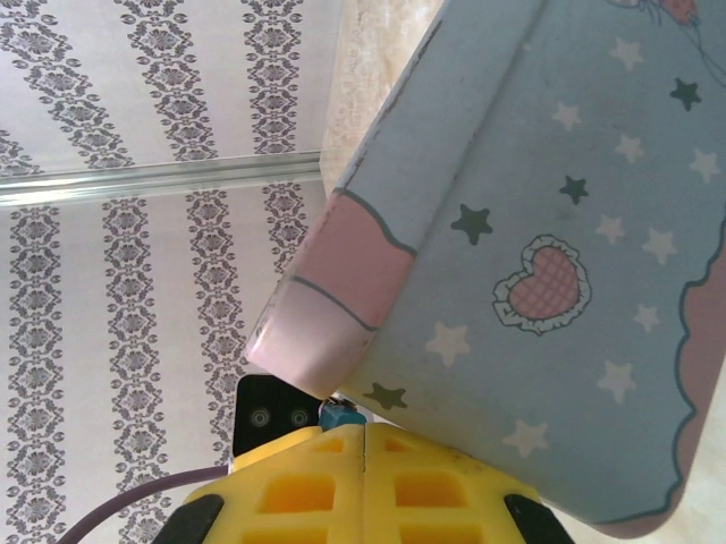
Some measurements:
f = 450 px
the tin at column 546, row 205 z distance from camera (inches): 3.5
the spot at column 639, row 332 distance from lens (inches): 3.4
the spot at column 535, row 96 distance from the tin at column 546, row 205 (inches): 0.9
